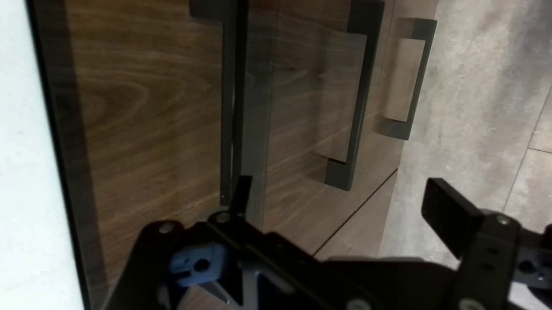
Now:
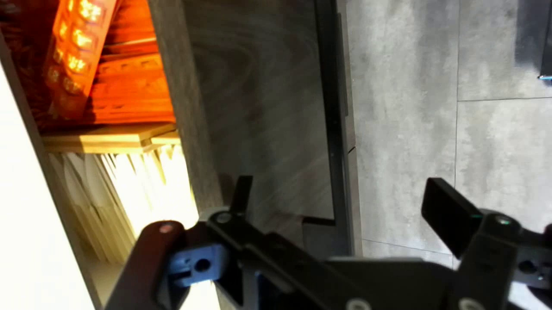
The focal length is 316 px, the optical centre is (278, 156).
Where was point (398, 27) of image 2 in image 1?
[485, 48]
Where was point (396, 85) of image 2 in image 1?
[461, 111]
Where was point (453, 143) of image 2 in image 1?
[506, 190]
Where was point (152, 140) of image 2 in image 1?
hidden
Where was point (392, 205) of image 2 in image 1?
[415, 234]
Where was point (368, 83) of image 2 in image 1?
[429, 102]
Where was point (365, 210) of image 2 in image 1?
[384, 232]
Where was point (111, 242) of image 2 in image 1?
hidden
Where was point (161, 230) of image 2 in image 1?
on the gripper
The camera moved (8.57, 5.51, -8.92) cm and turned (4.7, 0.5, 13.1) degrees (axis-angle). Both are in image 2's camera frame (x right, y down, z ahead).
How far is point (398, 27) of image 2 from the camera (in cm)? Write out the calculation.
Same point in image 1: (485, 48)
Lens distortion: small
Without the rotation = (485, 48) rotated by (-4.7, -0.5, -13.1) degrees = (449, 35)
Shift in x = 449 - 398 = 51 px
Pixels from centre = 449 - 278 = 171 px
Depth = (focal length * move right - pixels from centre * move ahead) / shift = (316 * 8.57 - 171 * (-8.92)) / 51 = (2708.12 - (-1525.32)) / 51 = 4233.44 / 51 = 83.0 cm
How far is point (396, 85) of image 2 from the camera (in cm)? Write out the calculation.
Same point in image 1: (461, 111)
Lens distortion: small
Without the rotation = (461, 111) rotated by (-4.7, -0.5, -13.1) degrees = (443, 98)
Shift in x = 443 - 396 = 47 px
Pixels from centre = 443 - 278 = 165 px
Depth = (focal length * move right - pixels from centre * move ahead) / shift = (316 * 8.57 - 165 * (-8.92)) / 47 = (2708.12 - (-1471.8)) / 47 = 4179.92 / 47 = 88.9 cm
